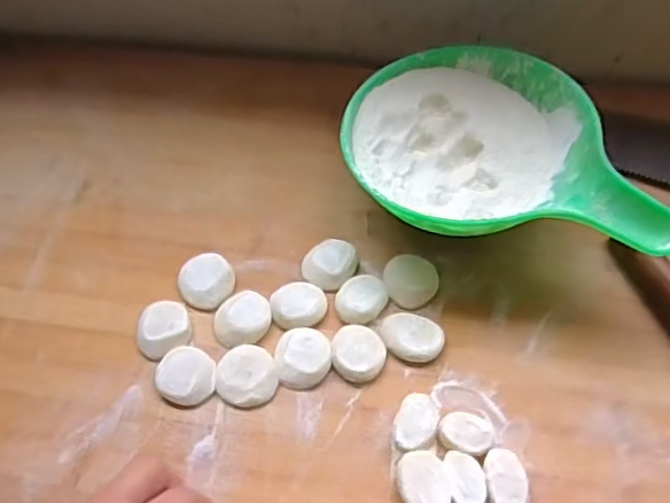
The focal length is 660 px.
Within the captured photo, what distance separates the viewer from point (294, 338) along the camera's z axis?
444mm

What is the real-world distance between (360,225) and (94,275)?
0.201 metres

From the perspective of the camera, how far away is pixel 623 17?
0.532 meters

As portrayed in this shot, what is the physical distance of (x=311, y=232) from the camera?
0.499 m

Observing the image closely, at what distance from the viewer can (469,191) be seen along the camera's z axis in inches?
18.42

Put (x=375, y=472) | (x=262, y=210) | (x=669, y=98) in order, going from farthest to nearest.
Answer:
(x=669, y=98) > (x=262, y=210) > (x=375, y=472)

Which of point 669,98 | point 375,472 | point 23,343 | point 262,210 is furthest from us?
point 669,98

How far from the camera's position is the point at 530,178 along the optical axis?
1.556 ft

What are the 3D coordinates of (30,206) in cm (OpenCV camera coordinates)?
(-24.0, -3.6, 51.4)

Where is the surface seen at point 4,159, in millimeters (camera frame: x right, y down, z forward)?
(-273, -76, 537)

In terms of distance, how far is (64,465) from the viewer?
1.348ft

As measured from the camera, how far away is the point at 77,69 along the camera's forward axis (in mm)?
615

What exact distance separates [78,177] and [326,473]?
0.306 metres

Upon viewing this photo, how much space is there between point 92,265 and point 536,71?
360 millimetres

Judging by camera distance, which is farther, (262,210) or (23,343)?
(262,210)

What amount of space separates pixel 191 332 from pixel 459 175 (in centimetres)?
22.0

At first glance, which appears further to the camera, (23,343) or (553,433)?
(23,343)

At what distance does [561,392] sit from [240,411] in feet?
0.676

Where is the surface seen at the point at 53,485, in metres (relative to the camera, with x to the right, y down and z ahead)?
(-0.174, 0.145, 0.405)

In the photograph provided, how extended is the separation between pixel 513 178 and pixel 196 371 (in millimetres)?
258

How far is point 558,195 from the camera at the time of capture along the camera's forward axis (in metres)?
0.454

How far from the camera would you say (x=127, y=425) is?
42.2 cm

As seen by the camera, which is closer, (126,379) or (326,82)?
(126,379)
